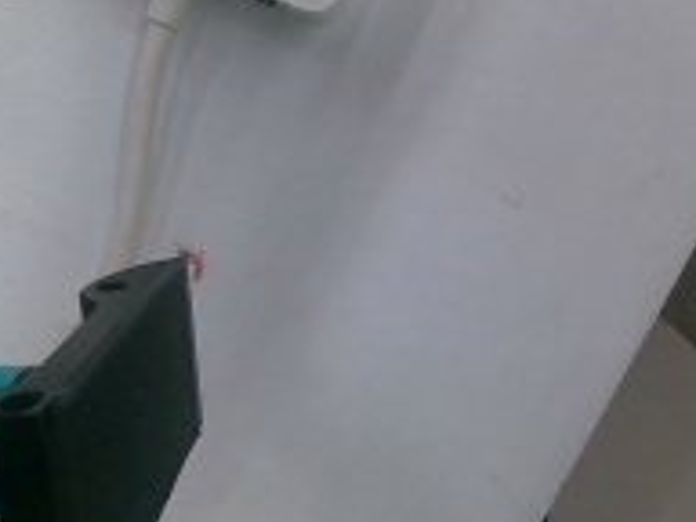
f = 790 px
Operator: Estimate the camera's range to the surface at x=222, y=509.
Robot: That's 10.5 inches.
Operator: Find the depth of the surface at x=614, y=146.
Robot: The surface at x=614, y=146 sits about 9.3 inches away.
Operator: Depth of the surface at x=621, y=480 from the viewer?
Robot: That's 37.6 inches.
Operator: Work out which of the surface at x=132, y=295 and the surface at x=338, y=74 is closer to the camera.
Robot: The surface at x=132, y=295 is closest.
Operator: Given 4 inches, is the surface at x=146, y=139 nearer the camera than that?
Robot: no
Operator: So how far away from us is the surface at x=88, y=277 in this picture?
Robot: Roughly 9.8 inches from the viewpoint.
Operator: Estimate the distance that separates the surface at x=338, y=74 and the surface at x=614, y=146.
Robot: About 3.4 inches, straight-line.
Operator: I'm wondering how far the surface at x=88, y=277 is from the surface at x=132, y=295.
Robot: Straight line: 6.4 inches.
